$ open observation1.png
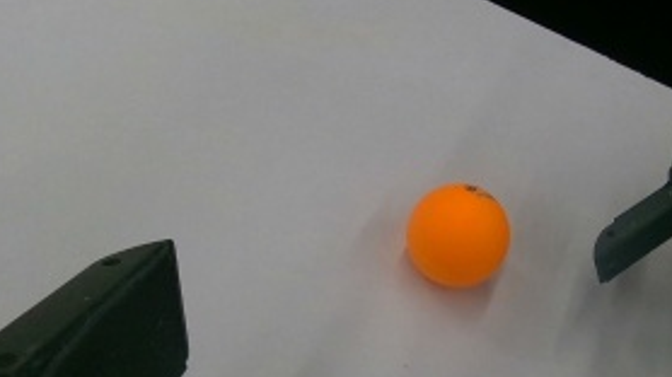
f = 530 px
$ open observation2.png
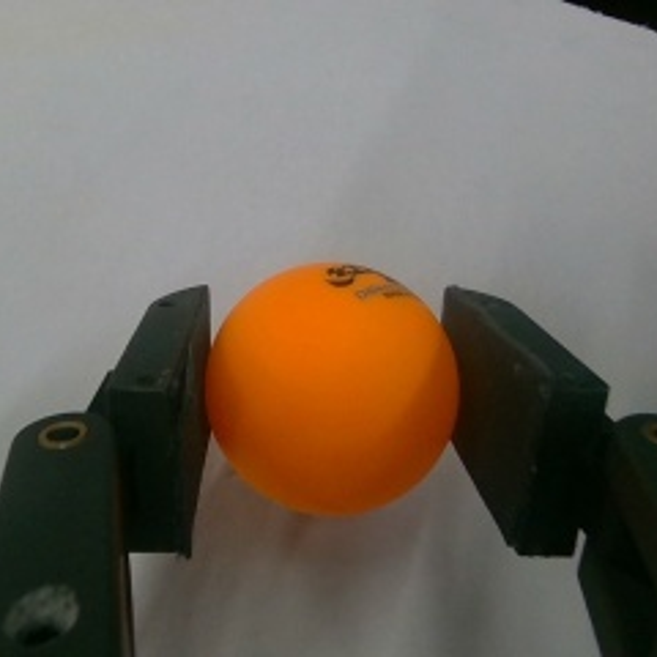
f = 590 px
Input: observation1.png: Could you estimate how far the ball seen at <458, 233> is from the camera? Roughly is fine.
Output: 19 centimetres.
